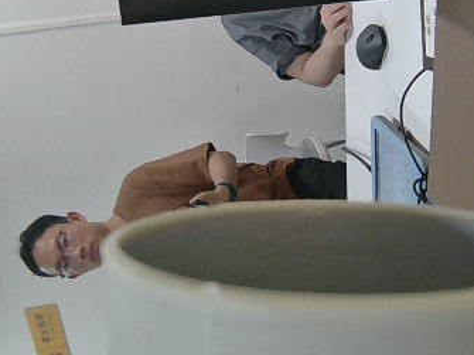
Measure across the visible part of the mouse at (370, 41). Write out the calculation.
Physical size ≈ 8.4 cm
Edge pixels: (370, 24), (370, 68)
Size in pixels = 68 - 24 = 44 px
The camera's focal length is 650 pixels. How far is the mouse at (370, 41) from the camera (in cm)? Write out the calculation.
Distance from the camera = focal length · physical size / size in pixels = 650 · 8.4 / 44 = 124.1 cm
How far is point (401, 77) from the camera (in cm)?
116.3
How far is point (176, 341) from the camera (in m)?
0.10
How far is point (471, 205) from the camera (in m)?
0.72
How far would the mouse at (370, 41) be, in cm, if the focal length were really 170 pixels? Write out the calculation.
Distance from the camera = focal length · physical size / size in pixels = 170 · 8.4 / 44 = 32.5 cm
